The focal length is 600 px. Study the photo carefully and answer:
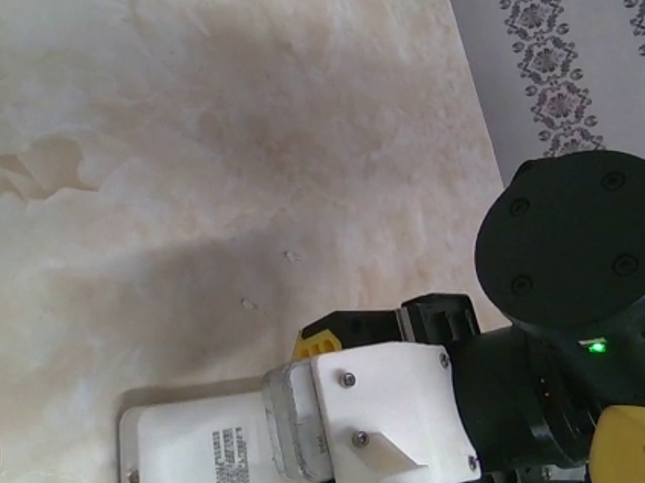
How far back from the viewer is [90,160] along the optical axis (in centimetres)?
26.4

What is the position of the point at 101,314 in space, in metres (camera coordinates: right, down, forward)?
(-0.095, 0.031, 0.253)

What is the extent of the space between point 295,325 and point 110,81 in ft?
0.559

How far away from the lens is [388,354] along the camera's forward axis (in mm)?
228

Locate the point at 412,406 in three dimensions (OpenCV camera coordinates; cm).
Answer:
(3.3, 6.0, 22.6)

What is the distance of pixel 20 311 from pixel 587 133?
0.695m

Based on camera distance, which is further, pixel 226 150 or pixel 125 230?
pixel 226 150

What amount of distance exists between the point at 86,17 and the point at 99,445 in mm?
196

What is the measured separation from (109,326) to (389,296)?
24.4 cm

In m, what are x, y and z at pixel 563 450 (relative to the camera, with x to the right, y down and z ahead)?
(0.089, 0.077, 0.230)

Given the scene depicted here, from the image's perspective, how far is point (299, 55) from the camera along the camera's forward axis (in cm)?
42.7

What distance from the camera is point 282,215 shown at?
0.370 meters

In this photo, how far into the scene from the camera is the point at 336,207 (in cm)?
42.1

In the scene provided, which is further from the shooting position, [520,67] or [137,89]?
[520,67]

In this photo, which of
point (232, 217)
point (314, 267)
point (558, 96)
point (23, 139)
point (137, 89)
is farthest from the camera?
point (558, 96)

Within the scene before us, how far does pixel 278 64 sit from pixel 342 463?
0.921 ft

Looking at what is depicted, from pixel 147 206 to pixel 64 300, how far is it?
64 millimetres

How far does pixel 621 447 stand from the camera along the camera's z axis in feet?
0.297

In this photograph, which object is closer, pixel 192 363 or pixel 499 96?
pixel 192 363

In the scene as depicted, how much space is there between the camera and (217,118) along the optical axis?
1.117 ft

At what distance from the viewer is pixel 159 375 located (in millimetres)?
271

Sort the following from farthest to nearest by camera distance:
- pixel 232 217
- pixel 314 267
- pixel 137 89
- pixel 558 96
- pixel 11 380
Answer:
pixel 558 96 > pixel 314 267 > pixel 232 217 > pixel 137 89 > pixel 11 380

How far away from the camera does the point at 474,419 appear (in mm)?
241
